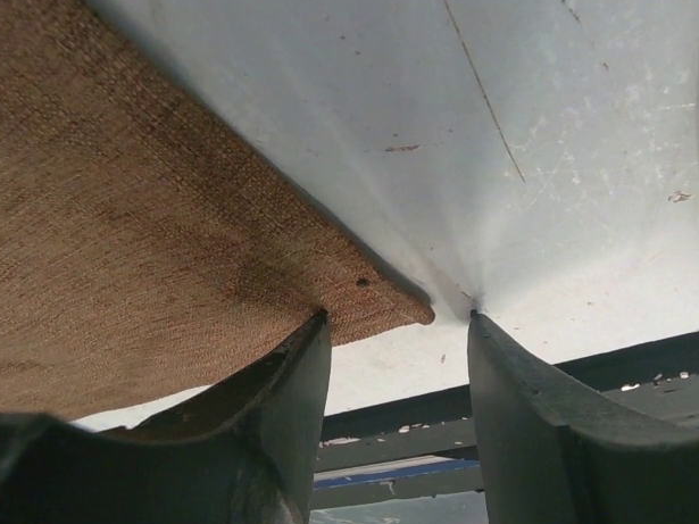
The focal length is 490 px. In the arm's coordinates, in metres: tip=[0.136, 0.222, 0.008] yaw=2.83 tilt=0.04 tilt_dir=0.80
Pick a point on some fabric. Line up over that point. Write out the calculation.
Fabric: pixel (130, 256)
Where the gripper would land: (398, 322)
Gap right in the picture ≈ -0.068 m
Gap up in the picture ≈ 0.033 m
Picture right, in the arm's axes = (cos(yaw), sin(yaw)) = (cos(2.83), sin(2.83)) = (-0.952, 0.307)
Picture up, in the arm's axes = (-sin(yaw), cos(yaw)) = (-0.307, -0.952)
Move = gap right · picture right + gap up · picture up = -0.068 · (-0.952, 0.307) + 0.033 · (-0.307, -0.952) = (0.055, -0.052) m
Target = tip + move = (0.136, 0.222) + (0.055, -0.052) = (0.191, 0.170) m
Length of the move = √(0.055² + (-0.052)²) = 0.076 m
Lined up already (within 0.02 m)? 0.076 ≥ 0.02, so no
